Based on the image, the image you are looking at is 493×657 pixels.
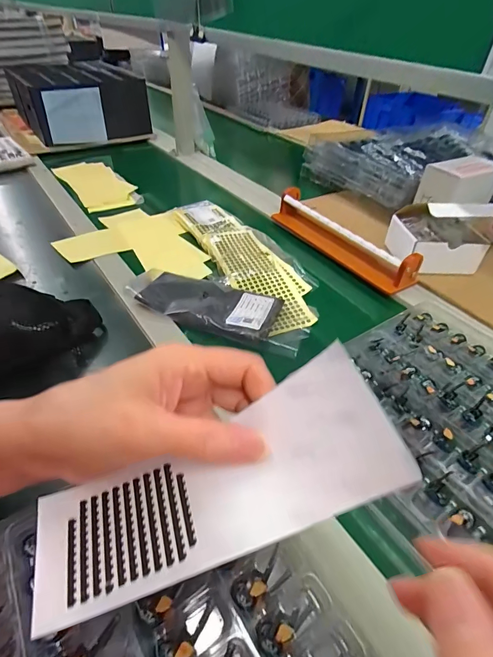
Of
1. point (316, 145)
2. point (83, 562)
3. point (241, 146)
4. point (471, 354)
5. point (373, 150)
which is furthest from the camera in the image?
point (241, 146)

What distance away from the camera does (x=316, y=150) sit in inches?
34.45

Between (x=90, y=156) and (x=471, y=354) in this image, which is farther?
(x=90, y=156)

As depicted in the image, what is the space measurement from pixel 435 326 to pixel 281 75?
1.20m

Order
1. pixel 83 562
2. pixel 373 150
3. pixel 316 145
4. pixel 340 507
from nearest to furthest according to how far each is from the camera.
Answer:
pixel 340 507 < pixel 83 562 < pixel 373 150 < pixel 316 145

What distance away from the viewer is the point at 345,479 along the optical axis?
154 millimetres

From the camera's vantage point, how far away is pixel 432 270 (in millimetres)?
563

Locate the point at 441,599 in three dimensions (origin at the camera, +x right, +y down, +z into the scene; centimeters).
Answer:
(6.2, 8.6, 11.5)

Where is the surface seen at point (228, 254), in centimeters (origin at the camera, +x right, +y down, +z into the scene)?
(-2.8, -11.6, 56.6)

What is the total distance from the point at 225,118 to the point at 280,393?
137.7cm

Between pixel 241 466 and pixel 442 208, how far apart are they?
0.50m

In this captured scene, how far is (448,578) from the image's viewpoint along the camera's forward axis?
0.12m

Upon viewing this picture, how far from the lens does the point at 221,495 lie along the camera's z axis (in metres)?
0.18

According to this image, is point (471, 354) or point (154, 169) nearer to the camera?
point (471, 354)

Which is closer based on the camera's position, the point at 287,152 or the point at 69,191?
the point at 69,191

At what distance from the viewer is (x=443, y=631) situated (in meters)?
0.11

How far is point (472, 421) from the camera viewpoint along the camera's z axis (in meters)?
0.36

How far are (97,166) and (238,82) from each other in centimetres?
66.5

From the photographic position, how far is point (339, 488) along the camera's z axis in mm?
154

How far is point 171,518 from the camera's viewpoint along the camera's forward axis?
18.0 cm

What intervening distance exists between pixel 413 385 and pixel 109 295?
42.3cm

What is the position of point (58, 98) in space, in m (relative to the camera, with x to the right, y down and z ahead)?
(-0.468, -0.572, 0.901)

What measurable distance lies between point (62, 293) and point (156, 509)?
41.9 centimetres
